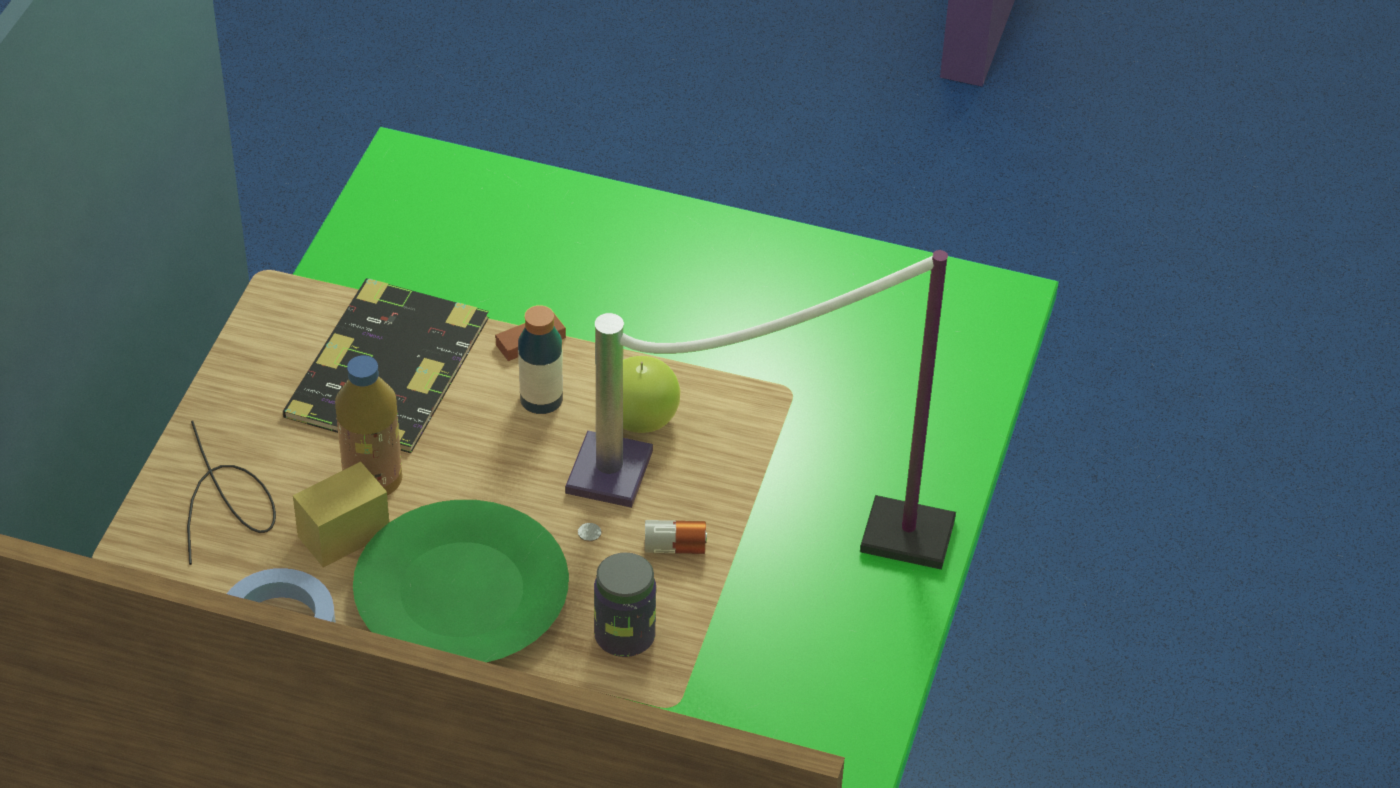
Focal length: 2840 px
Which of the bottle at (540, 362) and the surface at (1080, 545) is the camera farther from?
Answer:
surface at (1080, 545)
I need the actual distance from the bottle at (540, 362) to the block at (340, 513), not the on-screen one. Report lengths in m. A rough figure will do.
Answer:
0.3
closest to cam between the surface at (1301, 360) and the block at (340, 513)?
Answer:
block at (340, 513)
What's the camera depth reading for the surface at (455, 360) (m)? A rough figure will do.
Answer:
3.0
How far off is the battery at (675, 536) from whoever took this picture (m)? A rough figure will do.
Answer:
2.8
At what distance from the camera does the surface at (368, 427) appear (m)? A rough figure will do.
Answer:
2.8
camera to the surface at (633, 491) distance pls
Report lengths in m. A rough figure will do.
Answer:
2.9
